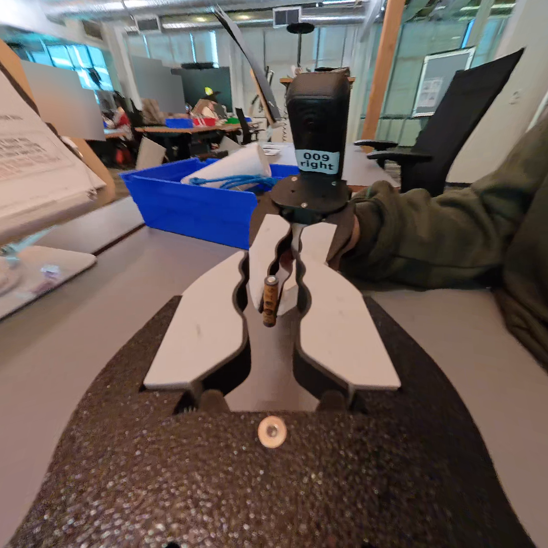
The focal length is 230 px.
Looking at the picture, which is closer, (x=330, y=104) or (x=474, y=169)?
(x=330, y=104)

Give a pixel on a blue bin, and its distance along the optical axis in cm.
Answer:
(193,207), 38.3 cm

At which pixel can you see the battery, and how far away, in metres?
[271, 299], 0.159 metres

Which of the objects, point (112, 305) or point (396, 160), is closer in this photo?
point (112, 305)

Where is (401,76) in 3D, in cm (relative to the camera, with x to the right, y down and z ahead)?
(268.1, -414.3, 482.7)

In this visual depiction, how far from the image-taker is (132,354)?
0.227 ft

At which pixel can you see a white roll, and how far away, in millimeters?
(231, 169), 448 millimeters

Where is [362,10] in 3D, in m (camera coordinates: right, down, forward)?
(1.850, -5.527, 4.816)

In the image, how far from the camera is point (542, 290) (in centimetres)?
23.1

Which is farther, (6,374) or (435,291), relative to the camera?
(435,291)

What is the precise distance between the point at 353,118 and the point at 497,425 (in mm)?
5914

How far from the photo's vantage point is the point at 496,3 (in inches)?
131.30

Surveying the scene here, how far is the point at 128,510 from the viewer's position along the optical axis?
0.128 ft

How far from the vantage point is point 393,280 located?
1.053 ft

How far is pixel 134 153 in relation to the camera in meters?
4.106

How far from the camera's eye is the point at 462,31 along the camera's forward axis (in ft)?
13.657

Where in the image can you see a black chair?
(462, 118)

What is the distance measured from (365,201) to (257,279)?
0.634 feet

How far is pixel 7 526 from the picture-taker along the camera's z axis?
13.0 centimetres

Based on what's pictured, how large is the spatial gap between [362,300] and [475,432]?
4.7cm

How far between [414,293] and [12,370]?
1.433ft
